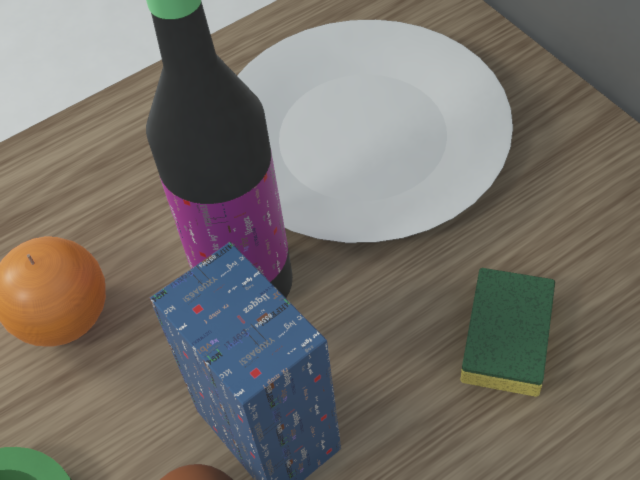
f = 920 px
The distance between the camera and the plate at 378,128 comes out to 32.1 inches.
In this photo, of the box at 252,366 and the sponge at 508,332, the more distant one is the sponge.
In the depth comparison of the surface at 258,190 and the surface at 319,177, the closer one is the surface at 258,190.
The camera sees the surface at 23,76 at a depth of 72.7 inches.
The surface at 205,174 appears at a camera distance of 22.4 inches.
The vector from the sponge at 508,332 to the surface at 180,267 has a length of 10.5 inches.
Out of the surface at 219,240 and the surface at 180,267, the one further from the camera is the surface at 180,267.
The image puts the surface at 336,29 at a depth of 34.2 inches.
